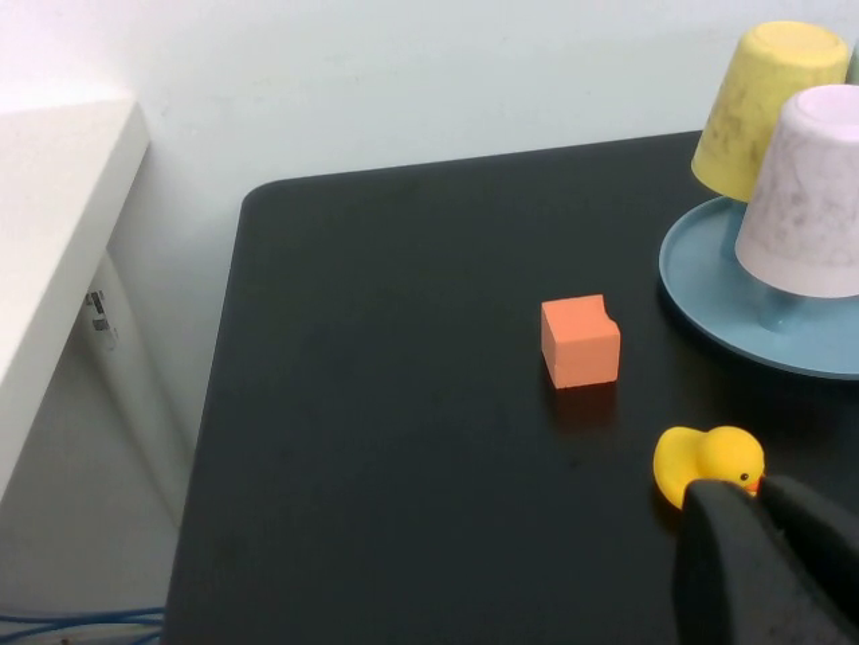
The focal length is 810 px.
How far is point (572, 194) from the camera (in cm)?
66.4
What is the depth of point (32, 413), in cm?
44.1
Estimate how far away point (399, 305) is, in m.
0.56
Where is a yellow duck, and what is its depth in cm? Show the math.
Pixel: (726, 453)
Edges: (653, 471), (763, 451)
Size in pixels = sqrt((763 - 653)^2 + (471 - 451)^2) = 112 px
Real size ≈ 5.4 cm
Distance = focal length * real size / size in pixels = 810 * 5.4 / 112 = 39.1 cm
